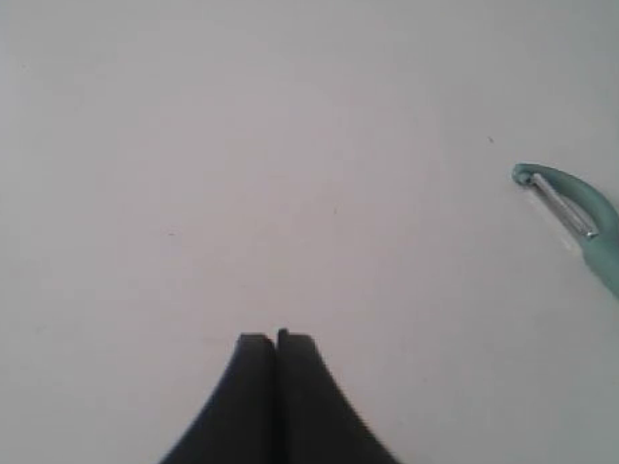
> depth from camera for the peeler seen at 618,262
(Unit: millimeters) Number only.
323
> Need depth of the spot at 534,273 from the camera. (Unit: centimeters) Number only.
33
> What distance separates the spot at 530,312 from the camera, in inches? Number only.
12
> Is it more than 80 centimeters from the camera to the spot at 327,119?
no
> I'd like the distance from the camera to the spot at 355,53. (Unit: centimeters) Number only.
48
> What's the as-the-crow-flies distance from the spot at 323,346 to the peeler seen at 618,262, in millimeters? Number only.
146
